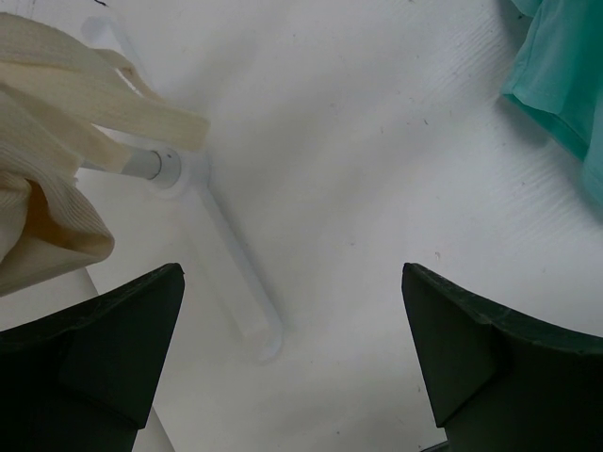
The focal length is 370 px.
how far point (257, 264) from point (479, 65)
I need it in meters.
0.221 meters
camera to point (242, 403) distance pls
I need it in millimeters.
331 millimeters
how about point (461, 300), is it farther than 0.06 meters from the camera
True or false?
true
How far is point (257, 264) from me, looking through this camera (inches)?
12.5 inches
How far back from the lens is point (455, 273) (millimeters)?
253 millimeters
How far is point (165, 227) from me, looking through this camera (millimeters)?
357 millimeters
